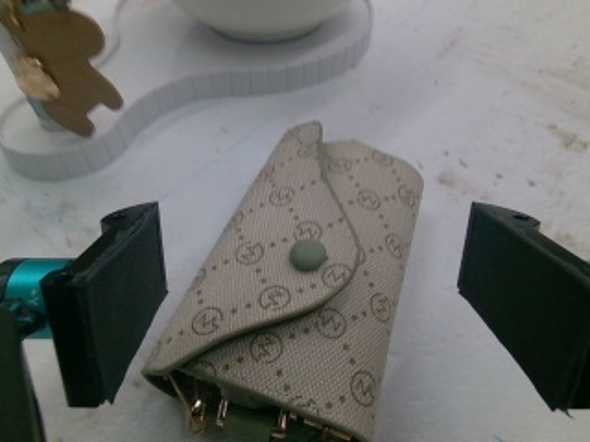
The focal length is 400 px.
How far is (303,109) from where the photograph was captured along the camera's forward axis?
0.700 feet

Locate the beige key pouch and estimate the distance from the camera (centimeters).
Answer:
(305, 295), 10.8 centimeters

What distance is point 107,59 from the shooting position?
0.707 ft

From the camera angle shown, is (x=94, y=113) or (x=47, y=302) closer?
(x=47, y=302)

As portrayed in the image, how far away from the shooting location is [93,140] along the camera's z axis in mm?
173

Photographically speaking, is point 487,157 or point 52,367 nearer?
point 52,367

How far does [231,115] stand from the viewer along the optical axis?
0.682ft

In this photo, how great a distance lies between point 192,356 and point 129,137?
13.0 cm

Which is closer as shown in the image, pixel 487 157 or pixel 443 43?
pixel 487 157

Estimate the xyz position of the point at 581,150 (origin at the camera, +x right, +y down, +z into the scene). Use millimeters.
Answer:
(140, -35, 202)

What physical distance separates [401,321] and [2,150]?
0.181 m

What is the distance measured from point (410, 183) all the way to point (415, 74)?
116 millimetres

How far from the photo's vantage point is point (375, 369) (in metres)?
0.109

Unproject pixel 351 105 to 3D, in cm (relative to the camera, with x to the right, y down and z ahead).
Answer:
(3.0, -6.2, 21.7)

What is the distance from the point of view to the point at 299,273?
113mm

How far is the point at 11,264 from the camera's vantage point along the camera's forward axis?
3.11 inches

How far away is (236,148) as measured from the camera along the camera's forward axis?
0.192 metres

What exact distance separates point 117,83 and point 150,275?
0.147 meters
